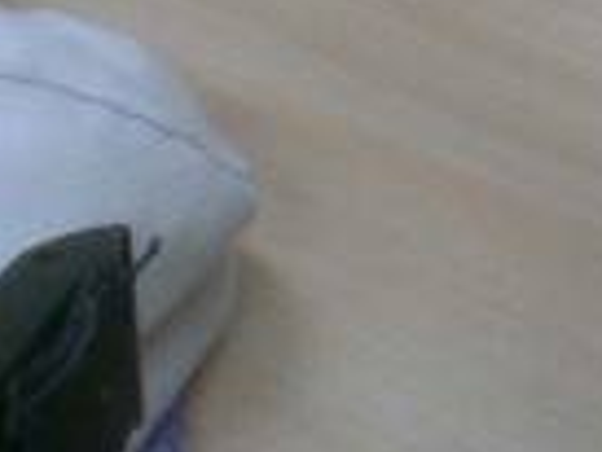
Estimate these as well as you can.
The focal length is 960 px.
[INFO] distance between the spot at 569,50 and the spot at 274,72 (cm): 6
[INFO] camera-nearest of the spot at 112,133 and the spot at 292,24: spot at 112,133
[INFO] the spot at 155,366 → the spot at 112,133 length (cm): 4
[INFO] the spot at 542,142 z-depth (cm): 17
